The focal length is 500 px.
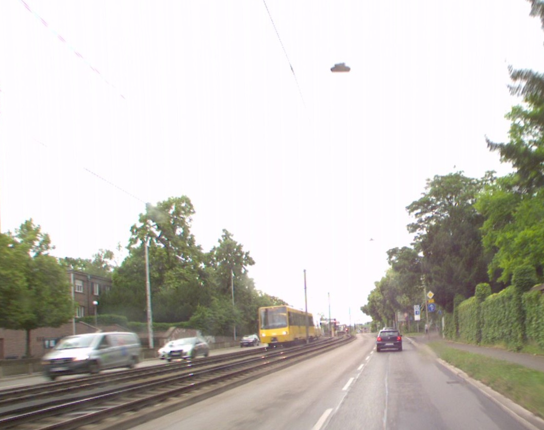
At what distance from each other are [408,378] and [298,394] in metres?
3.96

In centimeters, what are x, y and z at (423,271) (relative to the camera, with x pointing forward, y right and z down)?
(4057, 1270, 447)

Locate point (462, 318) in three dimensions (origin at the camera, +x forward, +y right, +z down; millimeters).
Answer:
(33194, 13443, 7008)

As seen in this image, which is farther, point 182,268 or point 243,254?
point 243,254

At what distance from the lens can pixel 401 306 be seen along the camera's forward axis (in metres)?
74.1

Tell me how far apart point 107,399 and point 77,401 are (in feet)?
2.26

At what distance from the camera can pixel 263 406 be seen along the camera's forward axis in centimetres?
1010

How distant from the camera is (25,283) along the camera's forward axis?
45.7 m

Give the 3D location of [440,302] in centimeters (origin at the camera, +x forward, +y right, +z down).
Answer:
(3686, 1298, 641)

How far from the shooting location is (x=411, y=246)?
51133 mm

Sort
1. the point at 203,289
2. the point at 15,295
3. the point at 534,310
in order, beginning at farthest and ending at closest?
the point at 203,289 → the point at 15,295 → the point at 534,310

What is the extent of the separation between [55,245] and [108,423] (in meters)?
42.0

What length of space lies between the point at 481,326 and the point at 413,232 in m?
26.3

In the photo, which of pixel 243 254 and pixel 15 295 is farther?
pixel 243 254

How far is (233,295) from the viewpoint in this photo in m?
72.9

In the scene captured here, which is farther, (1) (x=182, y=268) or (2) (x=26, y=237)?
(1) (x=182, y=268)

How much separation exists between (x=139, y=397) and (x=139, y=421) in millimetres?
4692

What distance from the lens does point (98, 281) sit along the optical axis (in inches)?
2713

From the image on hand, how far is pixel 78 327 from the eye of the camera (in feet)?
179

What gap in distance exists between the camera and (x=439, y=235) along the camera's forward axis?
40105 millimetres

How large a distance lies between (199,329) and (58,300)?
17.8 meters

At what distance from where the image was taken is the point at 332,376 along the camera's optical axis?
15.8 meters

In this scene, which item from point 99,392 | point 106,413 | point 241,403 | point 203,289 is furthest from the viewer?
point 203,289
